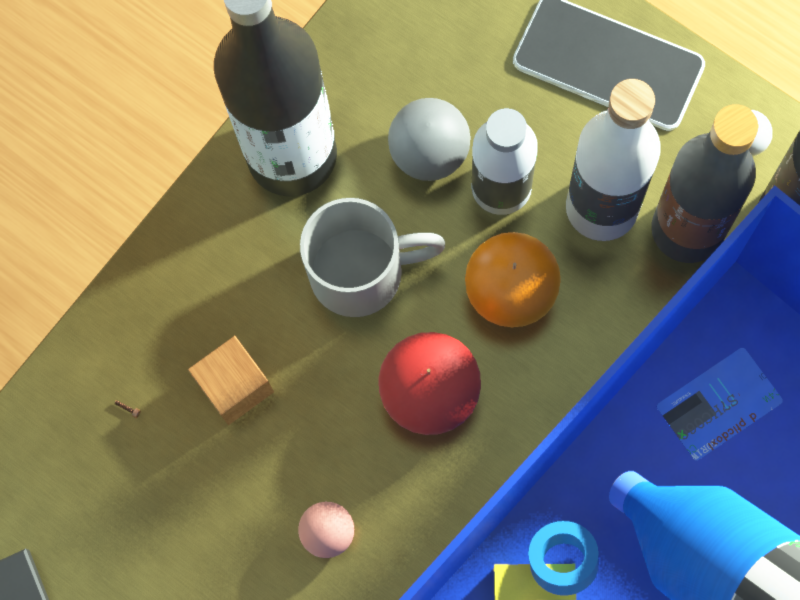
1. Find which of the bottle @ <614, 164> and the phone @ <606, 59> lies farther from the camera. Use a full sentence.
Comparing the phone @ <606, 59> and the bottle @ <614, 164>, the more distant object is the phone.
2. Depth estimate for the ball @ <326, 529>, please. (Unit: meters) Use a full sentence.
The ball @ <326, 529> is at a depth of 1.21m.
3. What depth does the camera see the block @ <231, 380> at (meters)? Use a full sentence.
The block @ <231, 380> lies at roughly 1.24m from the camera.
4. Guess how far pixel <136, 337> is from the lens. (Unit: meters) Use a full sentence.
Along the camera's viewing axis, pixel <136, 337> is 1.29m out.
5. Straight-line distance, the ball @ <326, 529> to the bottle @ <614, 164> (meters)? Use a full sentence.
The estimated distance from the bottle @ <614, 164> to the ball @ <326, 529> is 0.35m.
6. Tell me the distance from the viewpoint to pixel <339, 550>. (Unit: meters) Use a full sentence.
Pixel <339, 550> is at a depth of 1.21m.
